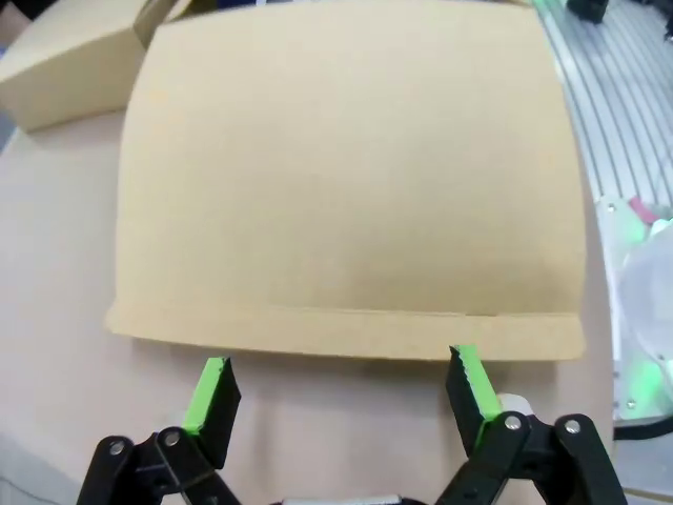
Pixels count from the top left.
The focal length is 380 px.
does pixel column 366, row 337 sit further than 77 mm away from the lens yes
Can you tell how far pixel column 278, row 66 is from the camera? Pixel column 278, row 66 is at a depth of 180 mm.
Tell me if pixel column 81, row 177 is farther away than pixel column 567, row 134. yes
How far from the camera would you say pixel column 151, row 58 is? In camera coordinates, pixel column 151, row 58 has a depth of 195 mm.
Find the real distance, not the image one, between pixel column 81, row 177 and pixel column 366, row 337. The estimated distance from pixel column 366, row 337 to pixel column 81, row 177 is 277 mm.
